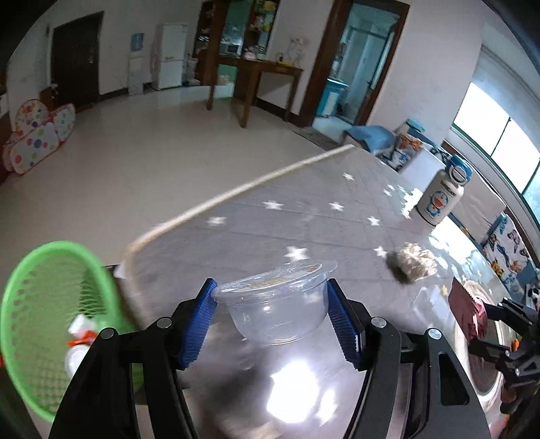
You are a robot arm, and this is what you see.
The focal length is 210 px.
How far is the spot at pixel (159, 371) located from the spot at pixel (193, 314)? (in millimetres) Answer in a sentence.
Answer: The estimated distance from the spot at pixel (193, 314) to the spot at pixel (159, 371) is 32 mm.
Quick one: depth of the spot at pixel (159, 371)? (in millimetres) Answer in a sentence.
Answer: The spot at pixel (159, 371) lies at roughly 47 mm from the camera.
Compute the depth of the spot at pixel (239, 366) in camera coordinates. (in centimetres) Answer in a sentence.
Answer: The spot at pixel (239, 366) appears at a camera distance of 15.7 cm.
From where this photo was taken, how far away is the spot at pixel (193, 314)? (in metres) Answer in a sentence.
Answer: The depth of the spot at pixel (193, 314) is 0.078 m.
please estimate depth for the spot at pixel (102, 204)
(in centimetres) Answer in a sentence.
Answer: Seen from the camera, the spot at pixel (102, 204) lies at a depth of 102.4 cm.
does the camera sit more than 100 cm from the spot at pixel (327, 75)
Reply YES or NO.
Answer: YES.
